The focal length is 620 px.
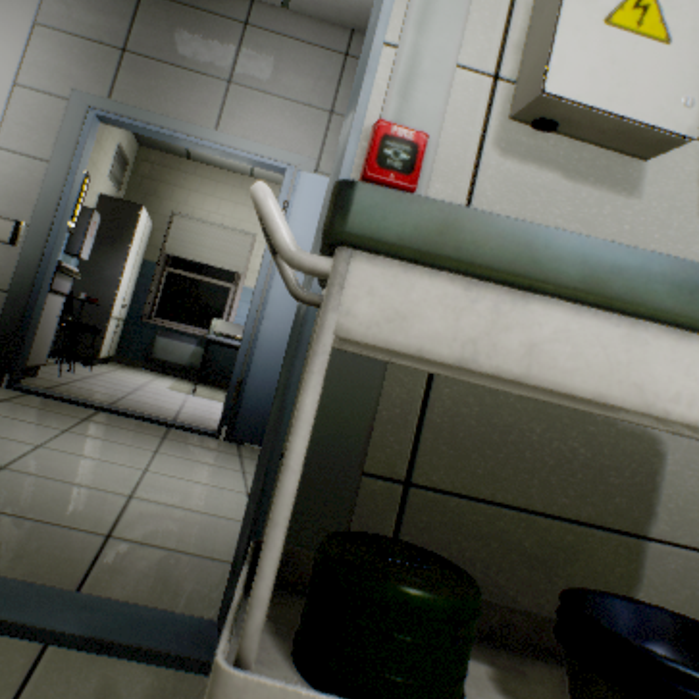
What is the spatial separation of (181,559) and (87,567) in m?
0.32

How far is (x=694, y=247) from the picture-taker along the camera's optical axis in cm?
157

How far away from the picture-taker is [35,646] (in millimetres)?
1254

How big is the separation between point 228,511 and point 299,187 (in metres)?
2.62

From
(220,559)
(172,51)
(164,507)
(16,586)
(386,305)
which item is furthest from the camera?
(172,51)

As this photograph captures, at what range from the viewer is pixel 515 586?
1.48 m

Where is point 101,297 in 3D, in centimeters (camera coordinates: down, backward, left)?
(-68, -747, 314)

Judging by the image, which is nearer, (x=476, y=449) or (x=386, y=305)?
(x=386, y=305)

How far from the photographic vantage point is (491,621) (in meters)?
1.27

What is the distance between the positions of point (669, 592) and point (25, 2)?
5.05 metres

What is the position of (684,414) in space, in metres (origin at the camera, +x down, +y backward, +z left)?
(0.07, -0.80, -0.40)

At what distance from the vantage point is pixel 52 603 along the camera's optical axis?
138cm

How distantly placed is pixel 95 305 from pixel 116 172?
1.98m

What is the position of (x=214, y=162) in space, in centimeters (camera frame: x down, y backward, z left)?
(-289, -901, 208)

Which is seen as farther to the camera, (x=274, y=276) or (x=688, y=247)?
(x=274, y=276)

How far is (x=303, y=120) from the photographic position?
4552 millimetres

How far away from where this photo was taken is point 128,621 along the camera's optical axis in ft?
4.61

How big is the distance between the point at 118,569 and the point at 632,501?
133cm

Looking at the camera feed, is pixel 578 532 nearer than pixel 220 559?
Yes

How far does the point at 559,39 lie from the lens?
1.31 m

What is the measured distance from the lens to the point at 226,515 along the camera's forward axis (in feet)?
8.43

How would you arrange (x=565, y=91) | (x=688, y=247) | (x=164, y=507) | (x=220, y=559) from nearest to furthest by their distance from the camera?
(x=565, y=91) → (x=688, y=247) → (x=220, y=559) → (x=164, y=507)

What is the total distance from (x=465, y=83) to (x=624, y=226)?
20.5 inches
